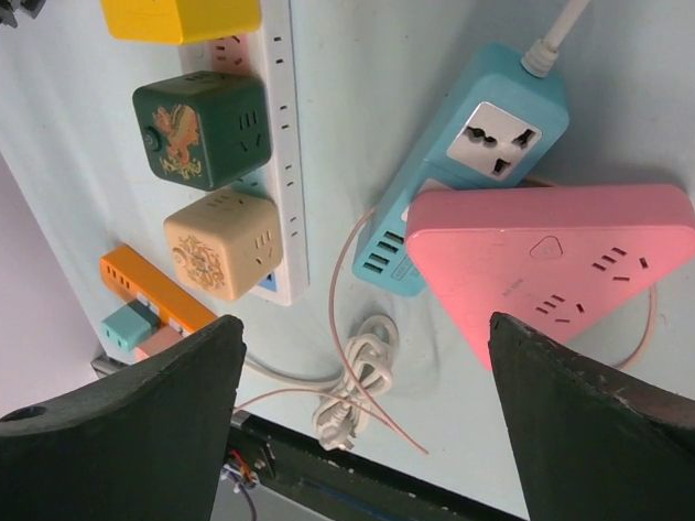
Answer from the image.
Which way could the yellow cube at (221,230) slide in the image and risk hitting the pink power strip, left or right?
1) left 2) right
2
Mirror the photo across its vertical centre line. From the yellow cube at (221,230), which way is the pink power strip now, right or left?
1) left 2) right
1
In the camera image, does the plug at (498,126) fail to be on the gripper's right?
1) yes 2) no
2
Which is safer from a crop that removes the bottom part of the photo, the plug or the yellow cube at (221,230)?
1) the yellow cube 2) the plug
2
